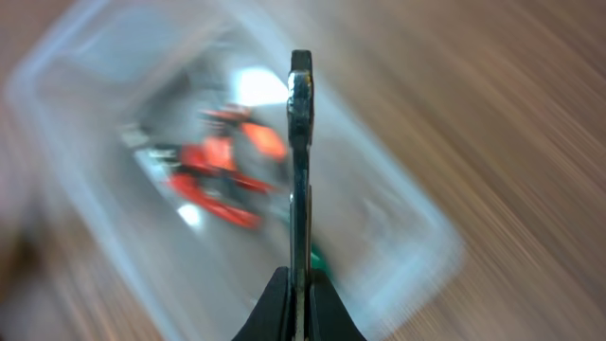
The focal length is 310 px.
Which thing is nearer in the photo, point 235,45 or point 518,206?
point 518,206

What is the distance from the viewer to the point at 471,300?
259mm

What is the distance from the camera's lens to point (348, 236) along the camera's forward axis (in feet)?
0.93

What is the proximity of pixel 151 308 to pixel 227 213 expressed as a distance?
123 millimetres

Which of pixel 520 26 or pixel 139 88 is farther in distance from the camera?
pixel 139 88

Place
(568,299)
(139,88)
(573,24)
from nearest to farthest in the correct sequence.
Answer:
1. (568,299)
2. (573,24)
3. (139,88)

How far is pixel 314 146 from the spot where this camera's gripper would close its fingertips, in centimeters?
21.3

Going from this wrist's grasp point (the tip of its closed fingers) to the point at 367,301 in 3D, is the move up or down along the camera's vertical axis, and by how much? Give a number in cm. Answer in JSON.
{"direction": "down", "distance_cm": 8.3}

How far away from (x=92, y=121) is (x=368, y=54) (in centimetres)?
31.3

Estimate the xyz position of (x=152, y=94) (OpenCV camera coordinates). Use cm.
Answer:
(-16.3, -8.3, 33.8)

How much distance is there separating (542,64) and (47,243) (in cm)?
53.1

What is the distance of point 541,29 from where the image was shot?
277mm

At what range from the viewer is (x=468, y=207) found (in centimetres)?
26.9

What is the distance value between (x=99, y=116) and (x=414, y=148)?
1.119ft

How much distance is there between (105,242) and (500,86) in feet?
1.38

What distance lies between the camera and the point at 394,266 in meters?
0.27

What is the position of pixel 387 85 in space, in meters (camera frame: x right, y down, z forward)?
(0.084, -0.080, 0.295)

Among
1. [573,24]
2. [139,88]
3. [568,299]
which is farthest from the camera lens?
[139,88]

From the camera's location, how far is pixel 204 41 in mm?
336

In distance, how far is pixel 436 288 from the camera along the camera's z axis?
265 millimetres

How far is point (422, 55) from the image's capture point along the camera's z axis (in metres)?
0.29

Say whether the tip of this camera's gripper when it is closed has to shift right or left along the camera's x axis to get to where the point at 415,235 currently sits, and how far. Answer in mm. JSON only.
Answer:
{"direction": "right", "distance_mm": 103}

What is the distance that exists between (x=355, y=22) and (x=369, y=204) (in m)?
0.18

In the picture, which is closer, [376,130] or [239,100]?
[376,130]

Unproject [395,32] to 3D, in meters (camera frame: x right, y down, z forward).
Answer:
(0.093, -0.134, 0.300)

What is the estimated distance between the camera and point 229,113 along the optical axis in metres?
0.32

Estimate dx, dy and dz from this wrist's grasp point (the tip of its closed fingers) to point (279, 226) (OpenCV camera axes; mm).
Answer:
(-19, 20, 200)
